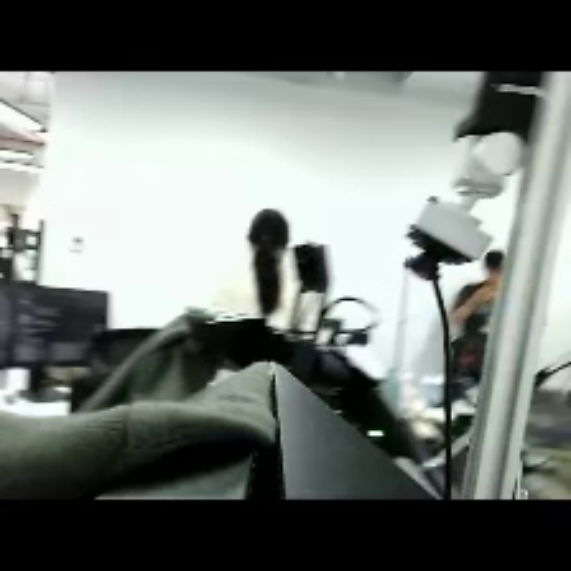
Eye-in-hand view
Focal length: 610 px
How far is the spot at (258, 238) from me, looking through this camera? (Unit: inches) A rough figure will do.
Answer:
92 inches.
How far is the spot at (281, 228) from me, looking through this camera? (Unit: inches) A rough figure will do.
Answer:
93 inches.
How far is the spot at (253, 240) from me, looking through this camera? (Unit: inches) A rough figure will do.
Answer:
92 inches.
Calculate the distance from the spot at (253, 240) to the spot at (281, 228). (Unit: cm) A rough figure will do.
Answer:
12 centimetres.
